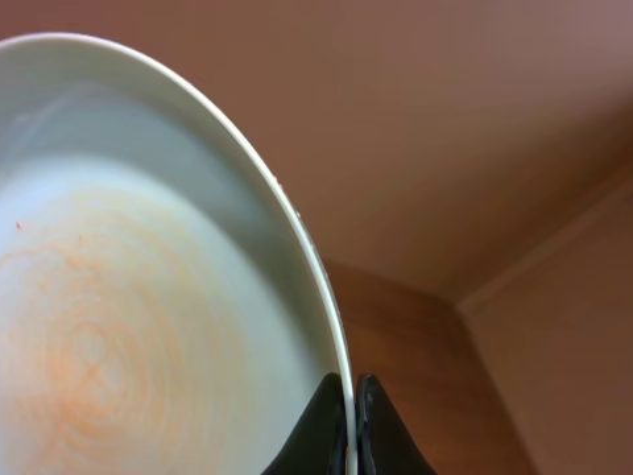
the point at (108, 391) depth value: 12.9 cm
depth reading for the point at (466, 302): 91.0 cm
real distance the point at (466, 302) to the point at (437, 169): 39.6 cm
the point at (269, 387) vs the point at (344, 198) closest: The point at (269, 387)
